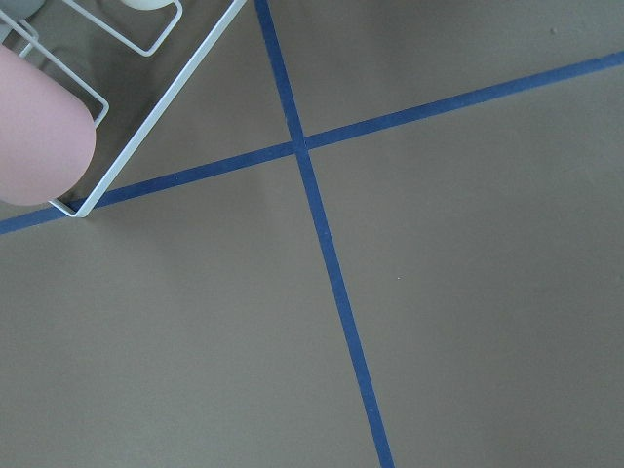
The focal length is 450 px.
What's the range from the camera to the spot at column 298, row 53? 337 mm
How much is the distance from the spot at column 120, row 120 to the spot at column 369, row 254? 211 mm
Let me know whether the spot at column 452, row 377 is farther from the camera than 600 mm. No
Depth estimate for the spot at column 94, row 305, please. 339 mm
please estimate depth for the spot at column 356, row 279 340 mm
